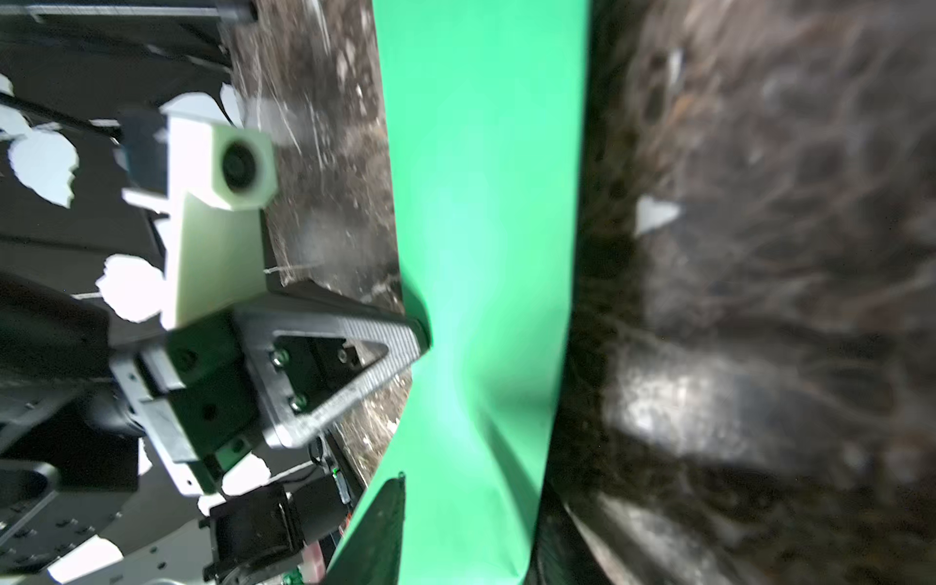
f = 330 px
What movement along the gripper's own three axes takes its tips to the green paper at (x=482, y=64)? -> right 0.004 meters; up 0.099 meters; forward 0.022 meters
